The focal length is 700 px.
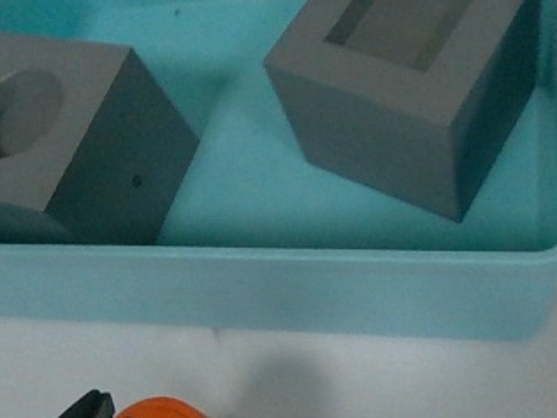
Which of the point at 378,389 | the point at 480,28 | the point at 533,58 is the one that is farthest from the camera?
the point at 533,58

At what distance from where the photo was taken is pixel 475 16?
0.932 ft

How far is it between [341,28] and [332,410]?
168 millimetres

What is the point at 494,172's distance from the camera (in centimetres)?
33.7

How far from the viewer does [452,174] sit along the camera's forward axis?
0.953 feet

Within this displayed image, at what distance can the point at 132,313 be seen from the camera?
1.106 ft

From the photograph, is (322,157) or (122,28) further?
(122,28)

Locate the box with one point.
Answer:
(190, 287)

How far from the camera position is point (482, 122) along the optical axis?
0.294 meters

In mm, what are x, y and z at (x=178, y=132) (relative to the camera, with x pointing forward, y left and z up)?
(378, 53, 40)

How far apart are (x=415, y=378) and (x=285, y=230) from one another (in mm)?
100

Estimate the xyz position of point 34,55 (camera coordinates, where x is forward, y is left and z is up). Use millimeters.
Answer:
(351, 119, 75)

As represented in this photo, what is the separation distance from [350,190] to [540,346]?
119 mm

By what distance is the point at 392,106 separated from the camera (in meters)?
0.273

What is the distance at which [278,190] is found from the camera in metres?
0.369

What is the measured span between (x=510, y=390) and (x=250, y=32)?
10.29 inches

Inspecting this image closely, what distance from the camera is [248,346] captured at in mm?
334

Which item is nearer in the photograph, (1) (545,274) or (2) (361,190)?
(1) (545,274)
